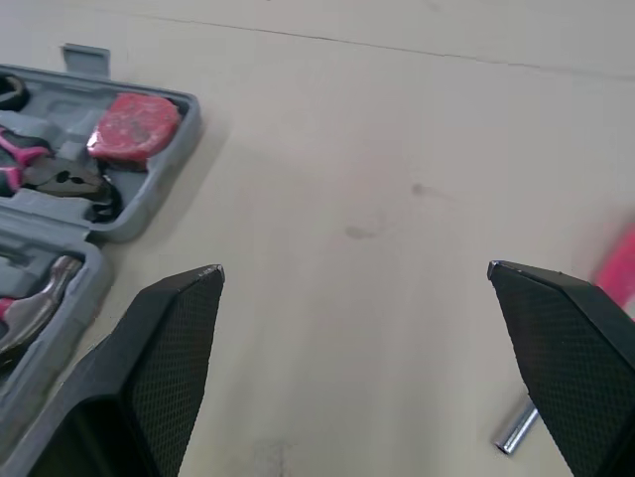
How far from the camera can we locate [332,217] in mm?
245

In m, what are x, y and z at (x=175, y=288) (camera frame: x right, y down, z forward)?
(-0.027, 0.010, 0.075)

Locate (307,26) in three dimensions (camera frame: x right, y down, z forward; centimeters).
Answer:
(-0.9, -19.4, 35.8)

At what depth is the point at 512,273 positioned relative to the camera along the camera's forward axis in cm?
9.0

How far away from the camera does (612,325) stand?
64mm

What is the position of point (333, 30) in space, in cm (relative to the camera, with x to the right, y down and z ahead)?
(1.6, -18.8, 35.3)

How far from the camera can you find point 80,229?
0.750 feet

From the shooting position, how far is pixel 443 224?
0.780 ft

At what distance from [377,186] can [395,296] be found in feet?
0.255

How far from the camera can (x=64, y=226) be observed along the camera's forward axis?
0.231 m

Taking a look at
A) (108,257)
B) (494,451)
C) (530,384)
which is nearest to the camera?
(530,384)

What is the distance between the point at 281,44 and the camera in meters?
0.345

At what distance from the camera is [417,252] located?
0.749ft

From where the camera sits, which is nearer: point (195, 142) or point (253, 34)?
point (195, 142)

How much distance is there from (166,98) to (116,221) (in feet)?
0.344

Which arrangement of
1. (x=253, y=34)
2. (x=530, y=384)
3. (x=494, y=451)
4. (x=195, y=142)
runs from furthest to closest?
(x=253, y=34) → (x=195, y=142) → (x=494, y=451) → (x=530, y=384)

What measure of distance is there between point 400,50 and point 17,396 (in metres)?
0.350

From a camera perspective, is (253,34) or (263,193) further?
(253,34)

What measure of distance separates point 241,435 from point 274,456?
0.72 inches

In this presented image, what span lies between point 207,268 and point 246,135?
21.0 centimetres

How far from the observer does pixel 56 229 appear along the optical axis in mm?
229

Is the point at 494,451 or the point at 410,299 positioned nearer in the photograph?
the point at 494,451

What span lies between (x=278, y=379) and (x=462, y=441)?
0.091 meters
